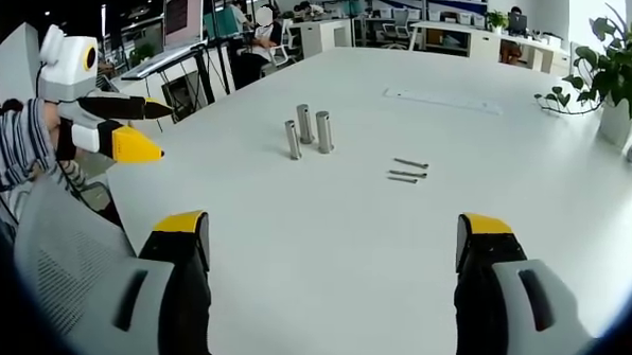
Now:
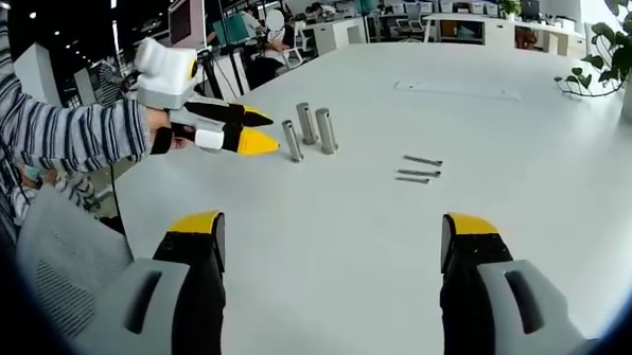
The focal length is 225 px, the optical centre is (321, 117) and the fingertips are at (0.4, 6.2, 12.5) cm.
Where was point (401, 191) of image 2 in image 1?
[391, 191]
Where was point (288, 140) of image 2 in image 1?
[289, 139]
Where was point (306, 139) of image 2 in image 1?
[303, 138]
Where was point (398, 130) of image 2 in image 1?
[388, 135]
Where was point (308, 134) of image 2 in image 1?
[305, 133]
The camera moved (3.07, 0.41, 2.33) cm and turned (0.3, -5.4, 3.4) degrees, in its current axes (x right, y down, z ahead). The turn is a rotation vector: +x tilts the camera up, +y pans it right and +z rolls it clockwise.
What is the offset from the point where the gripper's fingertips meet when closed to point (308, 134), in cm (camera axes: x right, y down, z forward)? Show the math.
Same point in image 1: (305, 133)
Lens distortion: small
Corrected for the turn = (305, 133) rotated by (-0.3, 5.4, -3.4) degrees = (327, 134)
Parallax in x = 327 − 308 = 19 px
Pixels from centre = 327 − 321 = 6 px
Depth = (focal length × move right − pixels from centre × move ahead) ÷ parallax = (225 × 3.07 − 6 × 2.33) ÷ 19 = (690.75 − 13.98) ÷ 19 = 676.77 ÷ 19 = 35.6 cm
Right of the camera = (x − centre x) × depth ÷ focal length = (308 − 321) × 35.6 ÷ 225 = -2.1 cm
Down from the camera = (y − centre y) × depth ÷ focal length = (134 − 117) × 35.6 ÷ 225 = 2.7 cm
From the fingertips = (right, down, depth) − fingertips = (-2.1, 2.7, 35.6) − (0.4, 6.2, 12.5) = (-2.5, -3.5, 23.1) cm
Between the fingers? no
